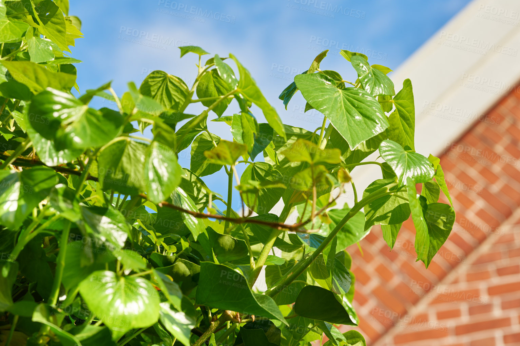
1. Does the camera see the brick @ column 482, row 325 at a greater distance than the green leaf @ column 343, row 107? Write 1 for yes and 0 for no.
1
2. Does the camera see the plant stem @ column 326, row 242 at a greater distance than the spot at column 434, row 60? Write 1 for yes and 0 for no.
0
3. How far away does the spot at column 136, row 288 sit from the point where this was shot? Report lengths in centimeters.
approximately 37.6 centimeters
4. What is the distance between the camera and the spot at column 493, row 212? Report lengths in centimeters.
approximately 244.3 centimeters
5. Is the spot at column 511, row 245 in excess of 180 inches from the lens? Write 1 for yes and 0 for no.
0
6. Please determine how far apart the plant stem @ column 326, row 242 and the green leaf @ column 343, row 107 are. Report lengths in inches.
approximately 4.6 inches
